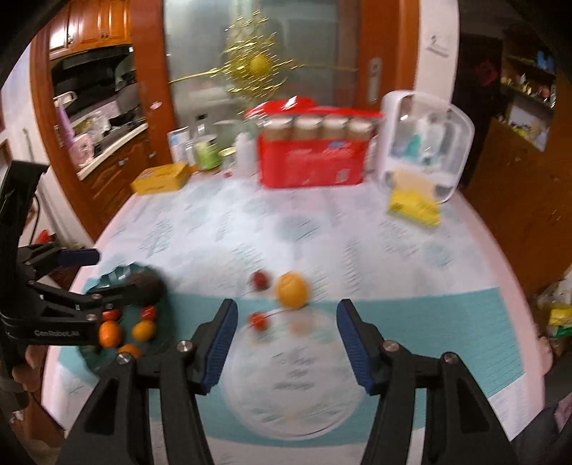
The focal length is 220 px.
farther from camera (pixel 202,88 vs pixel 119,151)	pixel 119,151
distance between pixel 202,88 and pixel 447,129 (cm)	75.3
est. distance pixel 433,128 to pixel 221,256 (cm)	64.8
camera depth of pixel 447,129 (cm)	42.7
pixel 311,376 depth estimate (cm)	26.3
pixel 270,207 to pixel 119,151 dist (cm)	147.2
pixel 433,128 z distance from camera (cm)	44.8
